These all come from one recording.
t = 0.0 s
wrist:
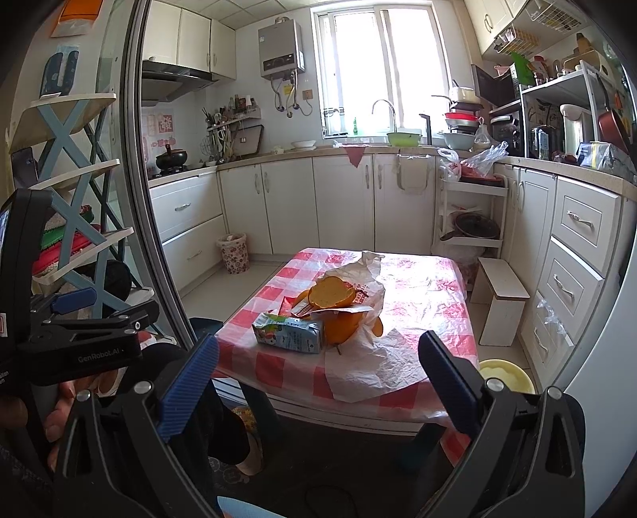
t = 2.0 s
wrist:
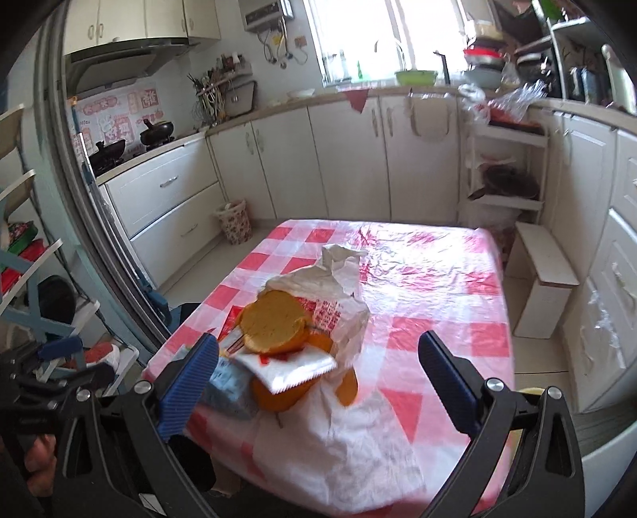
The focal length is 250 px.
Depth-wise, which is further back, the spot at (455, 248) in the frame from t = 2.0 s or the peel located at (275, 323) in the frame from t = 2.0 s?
The spot at (455, 248) in the frame from t = 2.0 s lies farther out.
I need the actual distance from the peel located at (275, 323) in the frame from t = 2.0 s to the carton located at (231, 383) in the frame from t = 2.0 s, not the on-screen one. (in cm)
Close to 8.2cm.
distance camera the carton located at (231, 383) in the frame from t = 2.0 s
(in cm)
About 22.5cm from the camera.
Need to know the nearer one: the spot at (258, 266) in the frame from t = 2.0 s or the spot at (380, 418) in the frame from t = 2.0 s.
Pretty sure it's the spot at (380, 418) in the frame from t = 2.0 s.
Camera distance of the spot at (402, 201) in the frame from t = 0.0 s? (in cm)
134.0cm or so.
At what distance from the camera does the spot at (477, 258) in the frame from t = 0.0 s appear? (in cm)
Somewhere near 113.6cm.
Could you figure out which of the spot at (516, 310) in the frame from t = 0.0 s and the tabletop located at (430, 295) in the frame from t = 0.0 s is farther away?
The spot at (516, 310) in the frame from t = 0.0 s, it's more distant.
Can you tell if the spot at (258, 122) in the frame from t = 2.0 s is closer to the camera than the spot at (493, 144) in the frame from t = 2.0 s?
no
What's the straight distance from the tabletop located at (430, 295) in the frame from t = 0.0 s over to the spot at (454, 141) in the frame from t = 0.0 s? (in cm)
That's roughly 110.7cm.
